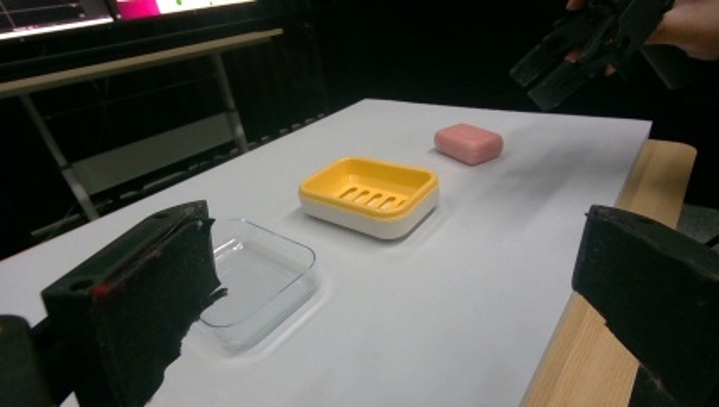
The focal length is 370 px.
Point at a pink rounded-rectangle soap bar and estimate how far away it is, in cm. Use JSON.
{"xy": [472, 144], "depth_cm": 44.6}
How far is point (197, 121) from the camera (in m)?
1.97
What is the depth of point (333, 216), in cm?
36.4
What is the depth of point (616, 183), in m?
0.38
